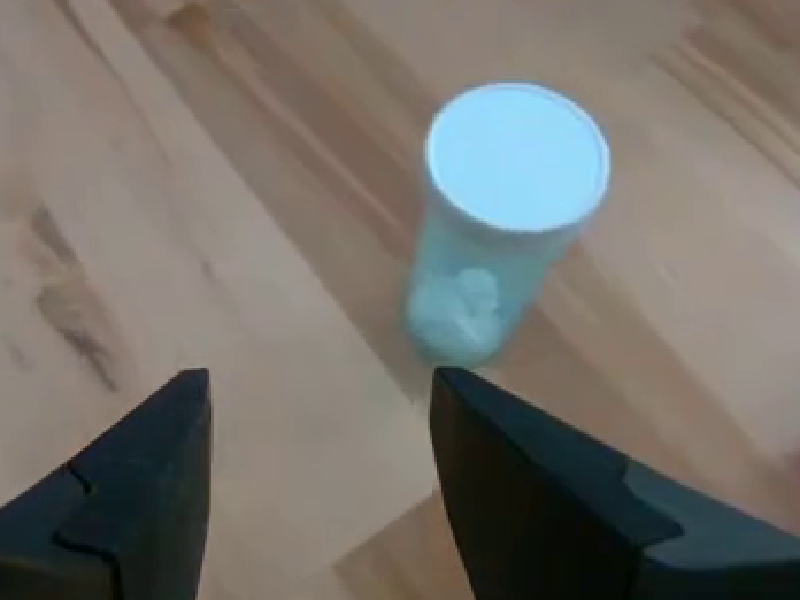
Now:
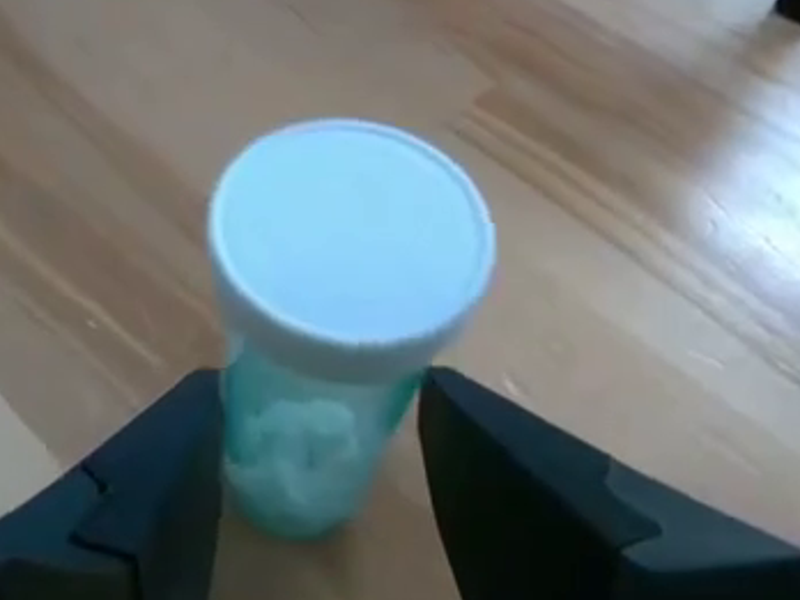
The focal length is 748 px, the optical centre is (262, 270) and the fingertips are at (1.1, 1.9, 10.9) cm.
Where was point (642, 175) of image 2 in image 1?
out of view
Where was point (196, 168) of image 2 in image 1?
[430, 71]
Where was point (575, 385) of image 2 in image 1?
[719, 283]
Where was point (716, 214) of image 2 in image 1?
out of view
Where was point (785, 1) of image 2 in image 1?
out of view
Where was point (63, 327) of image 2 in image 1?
[324, 186]
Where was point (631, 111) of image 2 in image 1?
out of view
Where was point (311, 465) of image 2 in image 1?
[473, 315]
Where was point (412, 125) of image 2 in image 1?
[615, 57]
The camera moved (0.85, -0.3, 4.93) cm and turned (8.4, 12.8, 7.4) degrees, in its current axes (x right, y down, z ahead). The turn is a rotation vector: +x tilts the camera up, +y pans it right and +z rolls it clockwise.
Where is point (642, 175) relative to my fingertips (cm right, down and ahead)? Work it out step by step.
Same point in image 1: out of view, so can't triangulate
Depth ≈ 15.8 cm
Right of the camera = (x - centre x) × depth / focal length = (642 - 262) × 15.8 / 748 = 8.0 cm
Down from the camera = (y - centre y) × depth / focal length = (175 - 270) × 15.8 / 748 = -2.0 cm
Offset = (right, down, depth) - fingertips = (8.0, -2.0, 15.8) - (1.1, 1.9, 10.9) = (6.9, -3.9, 4.9) cm
Between the fingers? no
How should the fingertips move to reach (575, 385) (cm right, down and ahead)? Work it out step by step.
Same point in image 1: (719, 283)
Lens distortion: small
Without the rotation = (719, 283) rotated by (-8.4, -12.8, -7.4) degrees = (522, 343)
Disparity in x = 522 - 575 = -53 px
Pixels from centre = 522 - 262 = 260 px
Depth = (focal length × move right - pixels from centre × move ahead) / disparity = (748 × 0.85 - 260 × 4.93) / (-53) = (635.8 - 1281.8) / (-53) = -646 / (-53) = 12.2 cm
Right of the camera = (x - centre x) × depth / focal length = (575 - 262) × 12.2 / 748 = 5.1 cm
Down from the camera = (y - centre y) × depth / focal length = (385 - 270) × 12.2 / 748 = 1.9 cm
Offset = (right, down, depth) - fingertips = (5.1, 1.9, 12.2) - (1.1, 1.9, 10.9) = (4.0, 0.0, 1.3) cm
Between the fingers? maybe
